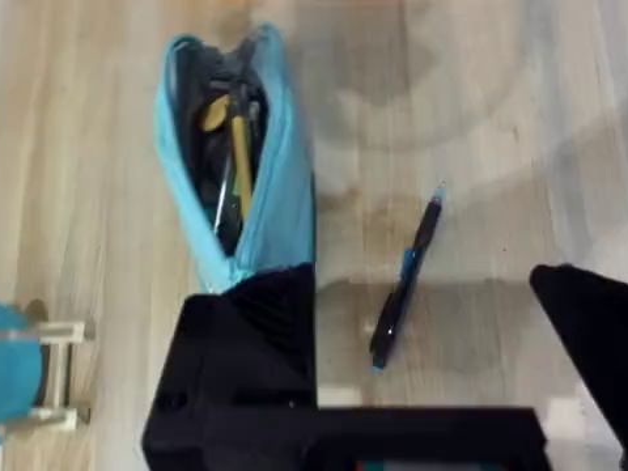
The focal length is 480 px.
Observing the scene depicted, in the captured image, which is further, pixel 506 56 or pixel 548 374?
pixel 506 56

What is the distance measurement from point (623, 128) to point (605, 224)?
2.87 inches

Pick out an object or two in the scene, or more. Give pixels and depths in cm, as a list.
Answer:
- pen (406, 283): 35.0 cm

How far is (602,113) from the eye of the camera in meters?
0.350

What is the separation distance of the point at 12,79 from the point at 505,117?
1.546 feet

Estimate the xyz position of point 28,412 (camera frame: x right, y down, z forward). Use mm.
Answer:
(-231, 144, 385)

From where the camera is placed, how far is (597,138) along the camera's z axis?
347 mm

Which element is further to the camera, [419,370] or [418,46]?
[418,46]

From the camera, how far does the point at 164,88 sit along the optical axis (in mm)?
320

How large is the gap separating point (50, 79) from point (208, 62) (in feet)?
0.646

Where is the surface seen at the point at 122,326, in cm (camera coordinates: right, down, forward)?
(-16.2, 7.7, 40.2)

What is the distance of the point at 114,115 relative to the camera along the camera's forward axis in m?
0.447

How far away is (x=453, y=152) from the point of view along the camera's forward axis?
0.369m

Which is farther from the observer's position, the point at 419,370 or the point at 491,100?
the point at 491,100

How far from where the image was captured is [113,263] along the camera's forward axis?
416mm

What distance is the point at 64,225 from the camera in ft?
1.427

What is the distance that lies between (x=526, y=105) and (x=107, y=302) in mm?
377

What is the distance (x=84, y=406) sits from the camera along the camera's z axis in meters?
0.394
